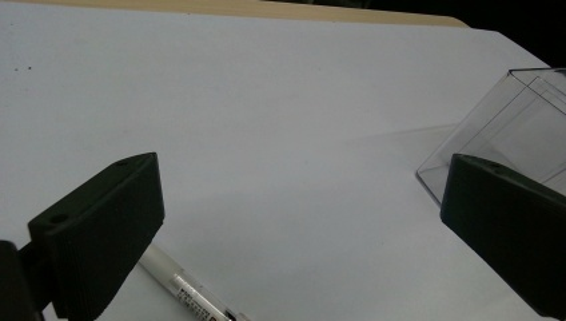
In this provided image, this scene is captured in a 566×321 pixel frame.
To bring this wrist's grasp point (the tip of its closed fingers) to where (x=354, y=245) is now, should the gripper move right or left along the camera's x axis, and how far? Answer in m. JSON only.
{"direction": "right", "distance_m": 0.038}

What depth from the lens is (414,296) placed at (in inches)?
7.17

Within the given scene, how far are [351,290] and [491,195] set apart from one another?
0.391ft

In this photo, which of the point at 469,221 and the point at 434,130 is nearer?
the point at 469,221

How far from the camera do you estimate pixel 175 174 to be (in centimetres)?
19.6

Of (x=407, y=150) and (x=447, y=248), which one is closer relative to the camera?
(x=447, y=248)

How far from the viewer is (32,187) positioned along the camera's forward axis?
0.168m

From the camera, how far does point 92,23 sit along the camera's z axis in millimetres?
278

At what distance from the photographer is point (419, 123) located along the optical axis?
30.2 centimetres

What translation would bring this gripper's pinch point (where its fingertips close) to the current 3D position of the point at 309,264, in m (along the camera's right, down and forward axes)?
(0.006, 0.062, 0.068)

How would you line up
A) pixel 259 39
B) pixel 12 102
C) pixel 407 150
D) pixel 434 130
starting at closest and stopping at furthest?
pixel 12 102, pixel 407 150, pixel 434 130, pixel 259 39

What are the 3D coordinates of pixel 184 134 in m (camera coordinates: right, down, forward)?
(-0.075, -0.020, 0.220)

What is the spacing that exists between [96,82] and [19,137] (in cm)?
6.9

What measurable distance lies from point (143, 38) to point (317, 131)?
194mm

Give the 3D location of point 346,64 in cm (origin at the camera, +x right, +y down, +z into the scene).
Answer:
(7.5, -11.4, 34.3)

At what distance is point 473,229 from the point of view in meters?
0.086

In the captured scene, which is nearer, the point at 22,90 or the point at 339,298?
the point at 339,298

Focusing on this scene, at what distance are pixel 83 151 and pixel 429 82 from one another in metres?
0.373

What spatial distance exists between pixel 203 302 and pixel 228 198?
2.65 inches

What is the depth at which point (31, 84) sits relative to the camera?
214 mm

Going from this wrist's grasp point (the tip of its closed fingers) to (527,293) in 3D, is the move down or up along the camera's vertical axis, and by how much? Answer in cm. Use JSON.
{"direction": "down", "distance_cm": 3.1}

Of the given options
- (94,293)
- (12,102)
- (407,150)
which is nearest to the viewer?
(94,293)

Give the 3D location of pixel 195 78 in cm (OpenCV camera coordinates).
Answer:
(-8.0, -7.5, 26.3)

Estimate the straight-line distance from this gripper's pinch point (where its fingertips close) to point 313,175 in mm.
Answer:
114

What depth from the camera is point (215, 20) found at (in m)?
0.338

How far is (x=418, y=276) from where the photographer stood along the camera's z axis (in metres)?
0.192

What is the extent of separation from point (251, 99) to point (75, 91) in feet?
0.451
